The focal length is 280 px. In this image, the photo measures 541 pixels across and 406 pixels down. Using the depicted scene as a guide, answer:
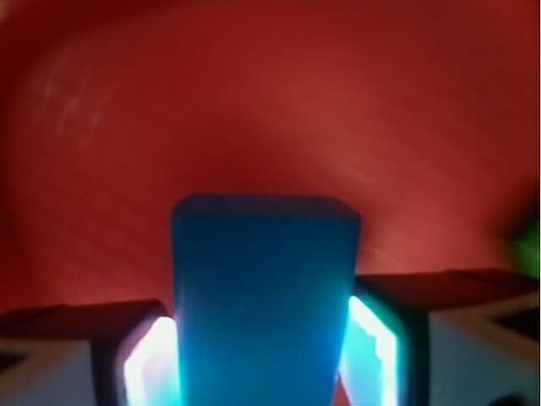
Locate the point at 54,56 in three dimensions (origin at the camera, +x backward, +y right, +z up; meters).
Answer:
(-0.079, -0.062, 0.046)

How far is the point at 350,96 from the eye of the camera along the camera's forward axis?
0.088 metres

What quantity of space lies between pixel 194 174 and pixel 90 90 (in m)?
0.042

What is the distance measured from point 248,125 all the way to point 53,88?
6.3 cm

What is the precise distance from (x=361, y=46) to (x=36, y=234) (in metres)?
0.126

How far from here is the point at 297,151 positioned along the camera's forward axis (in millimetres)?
91

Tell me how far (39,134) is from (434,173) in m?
0.135

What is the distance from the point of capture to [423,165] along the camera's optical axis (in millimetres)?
94

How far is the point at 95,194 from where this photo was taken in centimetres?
9.4

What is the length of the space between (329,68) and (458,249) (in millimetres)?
80

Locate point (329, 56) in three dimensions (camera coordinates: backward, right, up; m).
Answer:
(-0.085, 0.023, 0.047)

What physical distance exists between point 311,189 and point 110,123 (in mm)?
70

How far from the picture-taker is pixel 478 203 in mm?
95

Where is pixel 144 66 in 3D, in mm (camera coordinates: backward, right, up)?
(-85, -35, 44)

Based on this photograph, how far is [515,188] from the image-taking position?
0.093m

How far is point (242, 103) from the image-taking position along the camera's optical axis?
3.45 inches

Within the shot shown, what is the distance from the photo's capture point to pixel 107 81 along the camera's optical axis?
85 mm

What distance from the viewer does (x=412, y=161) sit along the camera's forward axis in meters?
0.094
